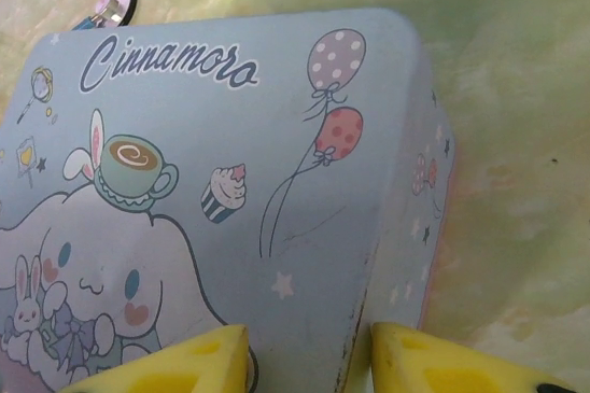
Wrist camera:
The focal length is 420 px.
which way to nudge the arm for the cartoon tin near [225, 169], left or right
Left
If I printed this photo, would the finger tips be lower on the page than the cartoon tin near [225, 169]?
Yes
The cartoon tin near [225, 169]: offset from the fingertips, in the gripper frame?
22 mm left, 28 mm up, 33 mm forward
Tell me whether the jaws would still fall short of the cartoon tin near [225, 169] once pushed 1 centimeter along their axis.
Yes
